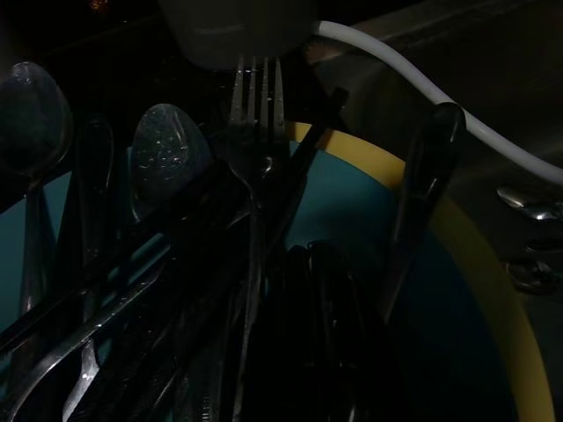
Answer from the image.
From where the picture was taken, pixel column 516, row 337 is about 0.100 metres away.
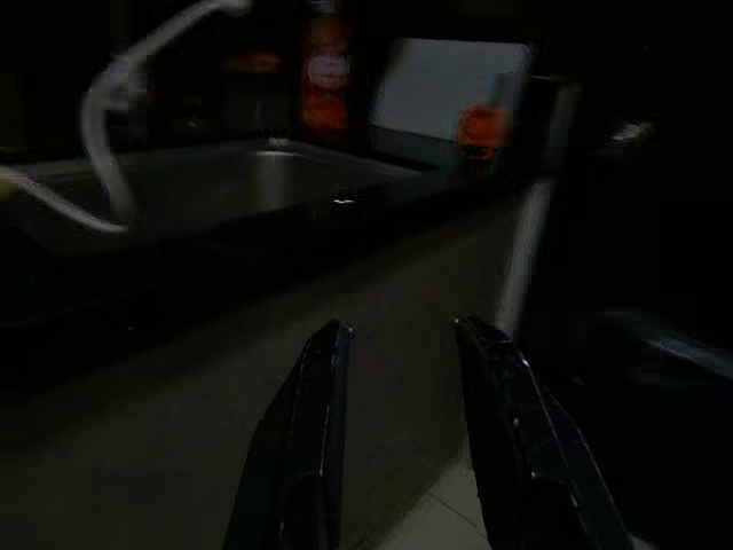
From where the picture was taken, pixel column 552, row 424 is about 0.073 metres away.
